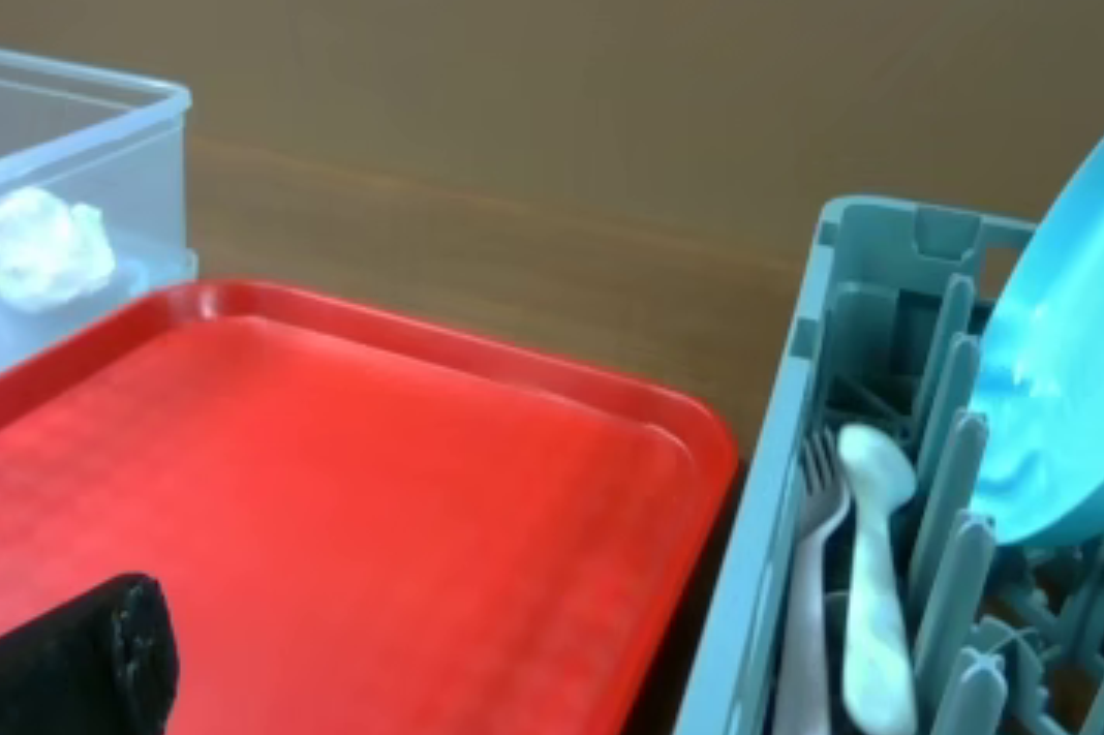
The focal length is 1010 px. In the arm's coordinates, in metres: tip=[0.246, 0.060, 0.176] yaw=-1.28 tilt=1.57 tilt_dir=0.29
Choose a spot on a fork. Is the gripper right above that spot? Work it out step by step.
Fork: at (804, 662)
Spot straight below the gripper: below the image
Offset right in the image: about 0.059 m
Offset up in the image: about 0.144 m
Image right, in the arm's axes = (cos(yaw), sin(yaw)) = (cos(-1.28), sin(-1.28)) = (0.287, -0.958)
Image up, in the arm's axes = (-sin(yaw), cos(yaw)) = (0.958, 0.287)
Move = offset right * image right + offset up * image up = 0.059 * (0.287, -0.958) + 0.144 * (0.958, 0.287) = (0.155, -0.015) m
New position = tip + move = (0.246, 0.060) + (0.155, -0.015) = (0.401, 0.045) m
Distance to move = sqrt(0.155^2 + (-0.015)^2) = 0.156 m
Lined up (within 0.02 m)? 0.156 >= 0.02, so no
